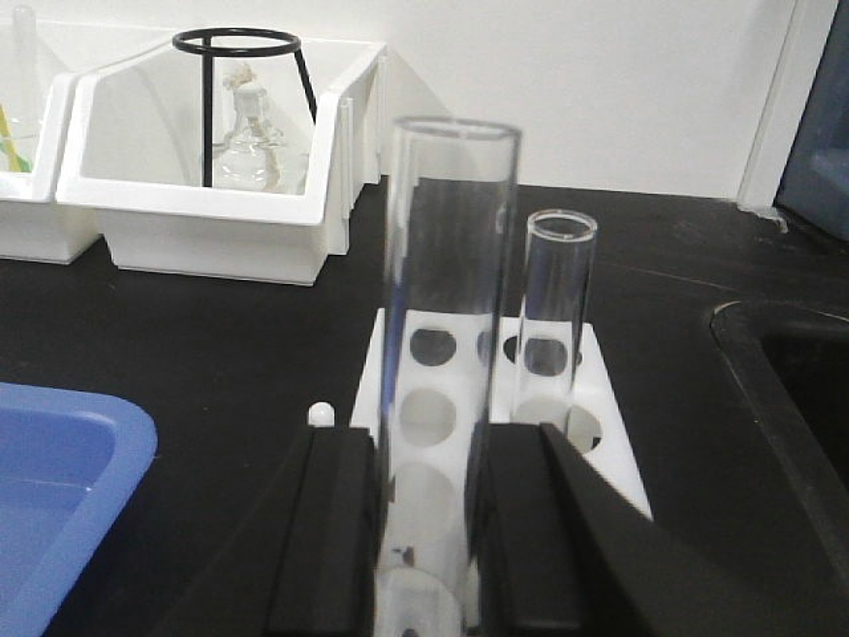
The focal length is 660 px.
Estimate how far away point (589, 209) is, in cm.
54.9
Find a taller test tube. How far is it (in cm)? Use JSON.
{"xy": [453, 185], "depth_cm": 8.8}
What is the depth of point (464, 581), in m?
0.106
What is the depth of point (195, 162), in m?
0.518
